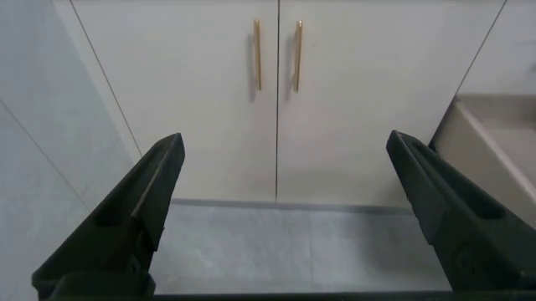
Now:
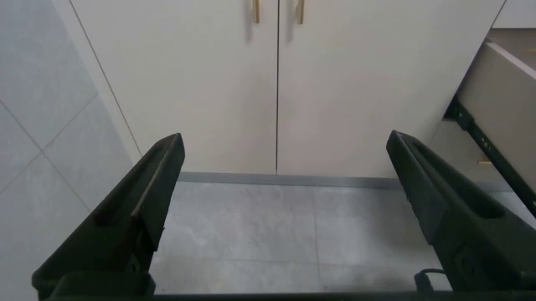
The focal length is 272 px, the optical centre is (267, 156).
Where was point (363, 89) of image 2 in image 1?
[351, 136]
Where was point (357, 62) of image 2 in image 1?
[345, 115]
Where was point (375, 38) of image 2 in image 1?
[360, 98]
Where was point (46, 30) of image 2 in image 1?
[81, 95]
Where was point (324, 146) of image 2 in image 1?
[318, 180]
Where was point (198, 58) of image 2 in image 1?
[208, 112]
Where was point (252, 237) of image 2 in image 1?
[254, 259]
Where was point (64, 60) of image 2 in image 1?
[94, 116]
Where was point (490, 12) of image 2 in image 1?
[457, 79]
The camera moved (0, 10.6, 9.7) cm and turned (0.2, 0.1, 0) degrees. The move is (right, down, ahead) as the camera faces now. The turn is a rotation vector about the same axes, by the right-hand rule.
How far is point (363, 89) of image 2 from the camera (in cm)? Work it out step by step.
In image 1: (351, 136)
Lens distortion: small
With the camera's turn undone = (351, 136) rotated by (-0.2, -0.1, 0) degrees = (350, 137)
Shift in y = 137 - 89 = 48 px
Pixels from centre = 137 - 156 = -19 px
Depth = (focal length * move down - pixels from centre * move ahead) / shift = (272 * 10.6 - (-19) * 9.7) / 48 = (2883.2 - (-184.3)) / 48 = 3067.5 / 48 = 63.9 cm
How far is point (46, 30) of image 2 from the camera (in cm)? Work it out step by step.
In image 1: (81, 95)
Lens distortion: too large to triangulate
Depth: about 50.8 cm
